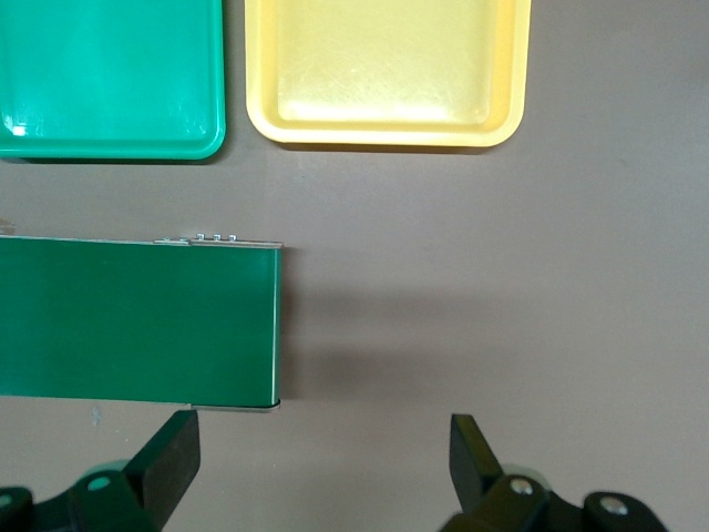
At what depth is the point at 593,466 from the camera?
483 mm

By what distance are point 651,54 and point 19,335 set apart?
0.67 meters

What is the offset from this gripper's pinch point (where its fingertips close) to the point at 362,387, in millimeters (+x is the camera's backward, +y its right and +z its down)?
(-308, 17, 72)

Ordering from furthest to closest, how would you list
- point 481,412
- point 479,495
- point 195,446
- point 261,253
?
1. point 481,412
2. point 261,253
3. point 195,446
4. point 479,495

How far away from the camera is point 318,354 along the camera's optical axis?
46.6cm

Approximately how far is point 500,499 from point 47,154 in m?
0.49

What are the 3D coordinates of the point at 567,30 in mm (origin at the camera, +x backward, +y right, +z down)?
(-423, 210, -236)

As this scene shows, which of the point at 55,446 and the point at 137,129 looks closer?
the point at 137,129

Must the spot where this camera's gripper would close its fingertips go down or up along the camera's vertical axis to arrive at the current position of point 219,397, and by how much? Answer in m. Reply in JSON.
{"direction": "down", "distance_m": 0.062}

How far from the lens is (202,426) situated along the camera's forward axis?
478mm

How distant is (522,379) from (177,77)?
48.1 cm

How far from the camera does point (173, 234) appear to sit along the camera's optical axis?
0.45 meters

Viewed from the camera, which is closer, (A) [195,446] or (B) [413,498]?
(A) [195,446]

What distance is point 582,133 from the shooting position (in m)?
0.44

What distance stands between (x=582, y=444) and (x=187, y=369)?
433mm

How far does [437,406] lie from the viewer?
0.47m

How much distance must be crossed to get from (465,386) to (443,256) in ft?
0.48

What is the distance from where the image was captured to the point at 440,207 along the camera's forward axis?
1.462 feet

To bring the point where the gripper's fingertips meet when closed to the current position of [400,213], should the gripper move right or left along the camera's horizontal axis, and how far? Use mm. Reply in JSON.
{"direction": "right", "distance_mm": 56}

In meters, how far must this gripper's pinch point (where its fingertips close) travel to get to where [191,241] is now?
0.27

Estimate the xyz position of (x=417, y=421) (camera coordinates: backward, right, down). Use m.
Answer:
(-0.476, 0.067, 0.171)

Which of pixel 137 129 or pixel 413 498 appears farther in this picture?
pixel 413 498

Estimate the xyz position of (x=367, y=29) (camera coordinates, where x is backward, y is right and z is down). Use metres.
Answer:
(-0.421, 0.010, -0.236)

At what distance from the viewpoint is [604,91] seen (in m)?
0.43

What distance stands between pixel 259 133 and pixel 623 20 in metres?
0.38

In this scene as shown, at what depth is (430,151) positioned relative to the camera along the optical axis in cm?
43.8

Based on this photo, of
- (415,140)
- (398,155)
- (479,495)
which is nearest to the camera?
(479,495)
